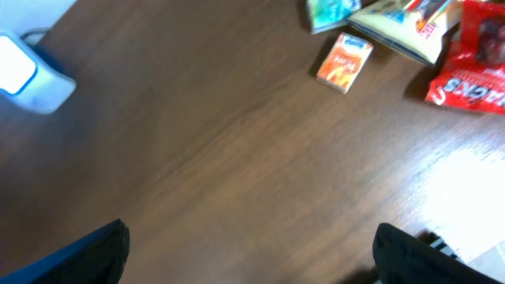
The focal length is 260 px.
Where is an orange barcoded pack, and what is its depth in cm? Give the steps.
Pixel: (348, 56)
Edges: (330, 84), (358, 38)
Size in the image = sqrt((358 - 330)**2 + (84 - 38)**2) = 54 px
Actual size ~ 8.1 cm
Depth = focal length * actual size / size in the image = 260 * 8.1 / 54 = 39.0 cm
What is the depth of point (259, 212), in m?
0.432
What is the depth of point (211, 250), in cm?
44.5
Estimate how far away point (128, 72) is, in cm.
49.1
